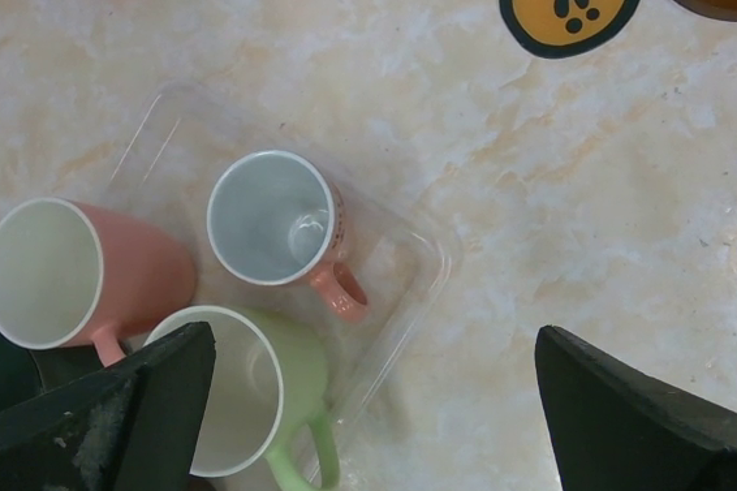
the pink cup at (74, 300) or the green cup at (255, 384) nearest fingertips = The green cup.
